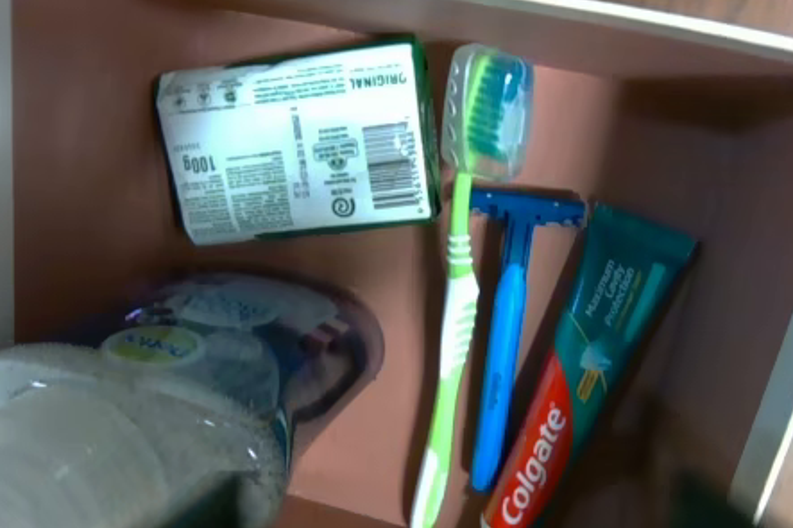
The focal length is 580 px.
**Does pointing the jaws straight at the green toothbrush require an upward or a downward shift in the gripper camera image?
A) up
B) down**
A

**Give me the side offset to the green toothbrush, measured from the fingertips. [metres]**
right by 0.013 metres

**What's the spacing between the jaw tips and the blue razor?
A) 0.380 metres
B) 0.211 metres
C) 0.118 metres
D) 0.682 metres**
C

